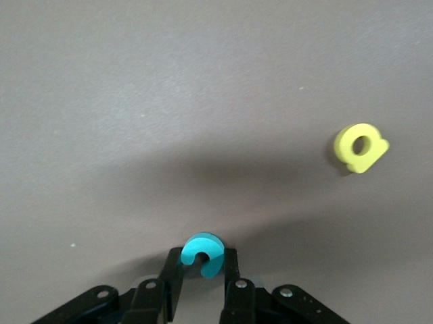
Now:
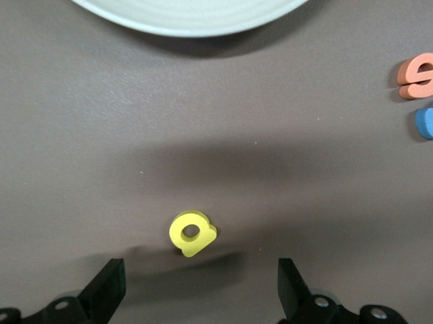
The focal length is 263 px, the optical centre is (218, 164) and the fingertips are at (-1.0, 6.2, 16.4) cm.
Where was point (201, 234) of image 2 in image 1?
[373, 146]
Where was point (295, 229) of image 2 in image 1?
out of view
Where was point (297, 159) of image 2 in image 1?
out of view
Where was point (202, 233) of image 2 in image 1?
[374, 145]
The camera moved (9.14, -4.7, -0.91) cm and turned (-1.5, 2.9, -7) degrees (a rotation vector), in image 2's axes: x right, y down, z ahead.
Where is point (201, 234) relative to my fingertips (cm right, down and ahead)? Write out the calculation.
Match in image 1: (373, 146)
Lens distortion: small
Without the rotation = (373, 146) rotated by (1.5, -2.9, 7) degrees = (357, 157)
Disparity in x = 357 − 201 = 156 px
Pixels from centre = 357 − 218 = 139 px
Depth = (focal length × move right − pixels from centre × move ahead) ÷ disparity = (263 × 9.14 − 139 × (-0.91)) ÷ 156 = (2403.82 − (-126.49)) ÷ 156 = 2530.31 ÷ 156 = 16.2 cm
Right of the camera = (x − centre x) × depth ÷ focal length = (201 − 218) × 16.2 ÷ 263 = -1.0 cm
Down from the camera = (y − centre y) × depth ÷ focal length = (234 − 164) × 16.2 ÷ 263 = 4.3 cm
From the fingertips = (right, down, depth) − fingertips = (-1.0, 4.3, 16.2) − (-1.0, 6.2, 16.4) = (0.0, -1.9, -0.2) cm
Would the fingertips close on that exact spot? no
